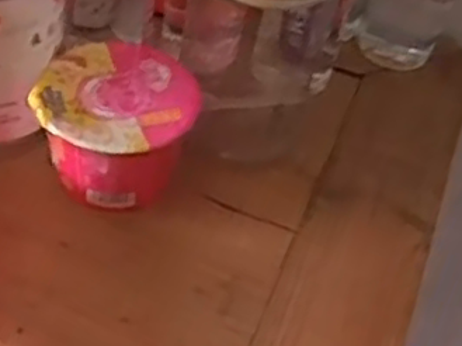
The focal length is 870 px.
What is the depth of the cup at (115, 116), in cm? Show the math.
Edge pixels: (28, 104), (202, 104)
Actual span ≈ 11.1 cm
Apparent span = 202 − 28 = 174 px
Depth = focal length × actual span ÷ apparent span = 870 × 11.1 ÷ 174 = 55.5 cm
